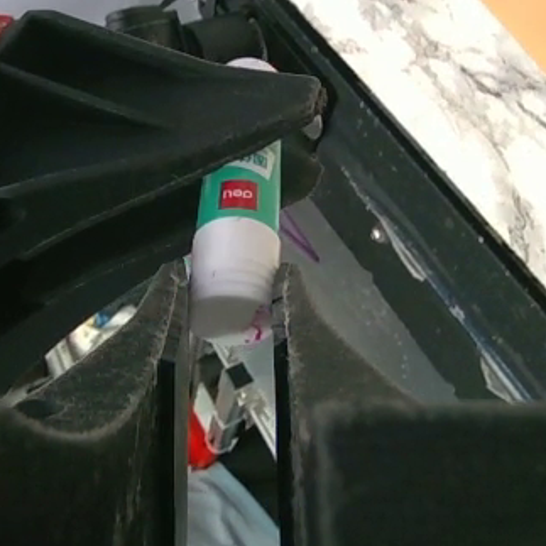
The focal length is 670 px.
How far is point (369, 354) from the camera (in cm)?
55.8
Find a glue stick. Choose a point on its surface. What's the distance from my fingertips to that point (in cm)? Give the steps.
Where the fingertips would meet: pixel (244, 274), depth ≈ 14.9 cm
Glue stick: pixel (237, 240), depth ≈ 14.3 cm
Forward = object depth − fingertip depth = 14.3 − 14.9 = -0.6 cm
Right of the fingertips ≈ -0.1 cm
Down from the fingertips ≈ -0.8 cm
Distance = √(forward² + right² + down²) = √((-0.6)² + (-0.1)² + (-0.8)²) = 1.0 cm
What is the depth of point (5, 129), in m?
0.16
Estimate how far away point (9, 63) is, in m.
0.17
